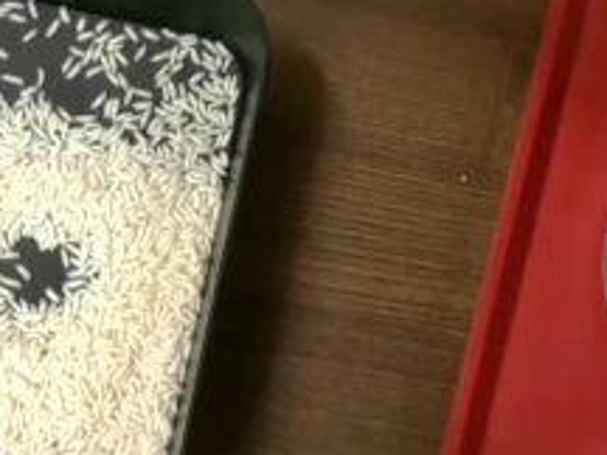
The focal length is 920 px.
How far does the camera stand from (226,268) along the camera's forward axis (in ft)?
0.903

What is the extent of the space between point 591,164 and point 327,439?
128 millimetres

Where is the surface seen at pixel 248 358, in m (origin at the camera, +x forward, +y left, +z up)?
(0.303, 0.016, -0.042)

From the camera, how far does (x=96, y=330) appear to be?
11.76 inches

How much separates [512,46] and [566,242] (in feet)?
0.234

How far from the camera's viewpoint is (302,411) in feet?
0.988

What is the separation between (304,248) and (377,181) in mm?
33

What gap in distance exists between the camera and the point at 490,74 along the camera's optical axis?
0.310 metres

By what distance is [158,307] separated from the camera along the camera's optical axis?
299mm

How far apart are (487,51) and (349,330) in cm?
10.7

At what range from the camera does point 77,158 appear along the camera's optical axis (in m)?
0.304

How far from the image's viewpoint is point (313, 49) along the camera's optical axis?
1.021 feet

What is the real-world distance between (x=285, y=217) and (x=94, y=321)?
6.7 centimetres

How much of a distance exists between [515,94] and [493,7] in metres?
0.032

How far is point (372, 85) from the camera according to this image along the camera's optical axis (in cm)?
31.0

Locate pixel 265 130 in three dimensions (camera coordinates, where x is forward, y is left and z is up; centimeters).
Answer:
(30.9, 1.2, 3.2)

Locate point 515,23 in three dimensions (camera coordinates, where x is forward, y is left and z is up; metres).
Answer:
(0.311, -0.075, 0.072)

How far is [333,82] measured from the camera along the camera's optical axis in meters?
0.310
